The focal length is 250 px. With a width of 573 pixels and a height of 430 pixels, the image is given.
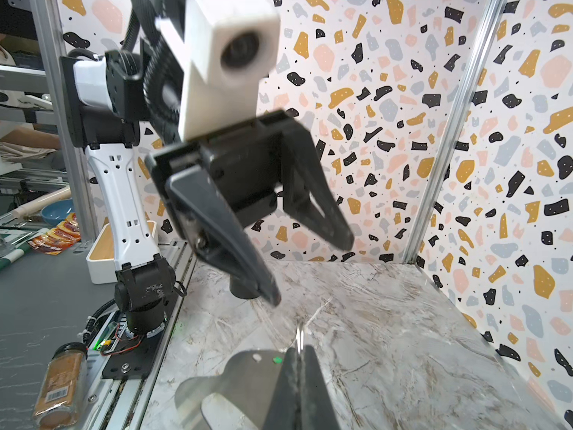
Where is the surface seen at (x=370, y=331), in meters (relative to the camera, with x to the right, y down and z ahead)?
(0.194, 0.251, 0.577)

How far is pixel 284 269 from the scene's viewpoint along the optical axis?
75.0 centimetres

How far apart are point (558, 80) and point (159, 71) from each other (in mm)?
752

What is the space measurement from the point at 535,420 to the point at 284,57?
893 millimetres

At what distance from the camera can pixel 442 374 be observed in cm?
50.0

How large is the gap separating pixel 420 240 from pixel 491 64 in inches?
20.36

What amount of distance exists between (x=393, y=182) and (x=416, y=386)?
0.536 m

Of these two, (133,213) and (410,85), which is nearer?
(133,213)

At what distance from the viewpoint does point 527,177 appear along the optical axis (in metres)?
0.547

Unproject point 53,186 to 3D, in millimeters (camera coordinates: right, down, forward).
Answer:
(-878, -100, 1018)

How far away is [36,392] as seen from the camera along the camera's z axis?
403 mm

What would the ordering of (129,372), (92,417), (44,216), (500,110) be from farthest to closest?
(44,216) > (500,110) > (129,372) > (92,417)

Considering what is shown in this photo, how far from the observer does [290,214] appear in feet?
0.642

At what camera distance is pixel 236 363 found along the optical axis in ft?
1.547

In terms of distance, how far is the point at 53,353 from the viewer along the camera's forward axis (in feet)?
1.501

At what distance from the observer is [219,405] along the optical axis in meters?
0.409

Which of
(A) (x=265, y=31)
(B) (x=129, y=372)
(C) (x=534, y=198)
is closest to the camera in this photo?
(A) (x=265, y=31)

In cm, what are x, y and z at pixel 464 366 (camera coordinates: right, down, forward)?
(38.0, 30.1, 52.3)

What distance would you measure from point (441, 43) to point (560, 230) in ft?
1.709

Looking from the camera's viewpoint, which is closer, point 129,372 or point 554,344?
point 129,372

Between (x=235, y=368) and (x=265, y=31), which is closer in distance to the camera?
(x=265, y=31)

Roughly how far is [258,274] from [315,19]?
2.335 feet

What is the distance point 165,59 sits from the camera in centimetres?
14.8
